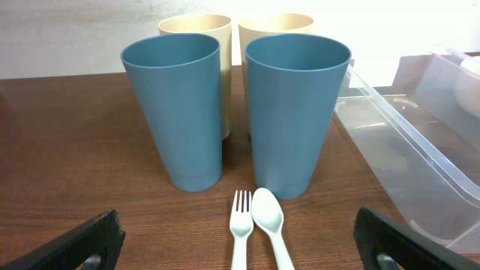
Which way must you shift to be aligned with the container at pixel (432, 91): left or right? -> That's right.
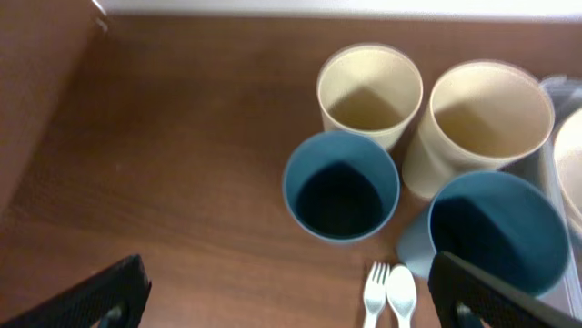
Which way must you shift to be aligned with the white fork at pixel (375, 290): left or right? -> That's right.
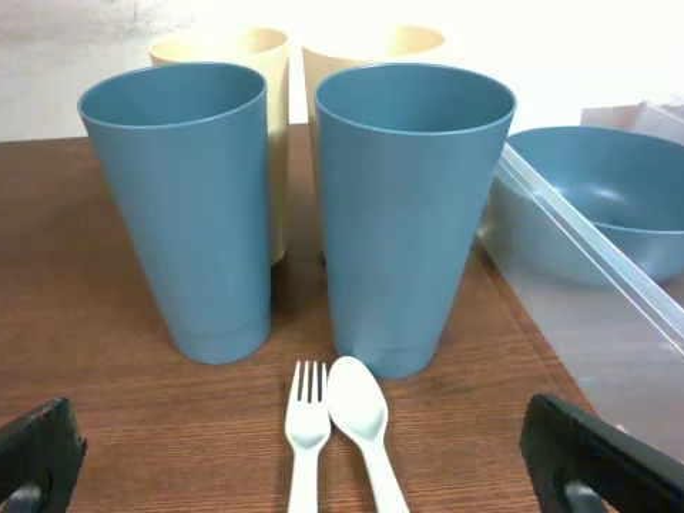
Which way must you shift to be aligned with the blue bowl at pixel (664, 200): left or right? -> That's right.
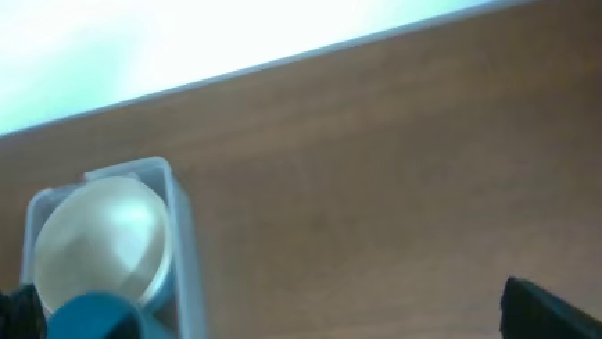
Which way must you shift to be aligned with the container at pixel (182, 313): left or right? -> That's left.
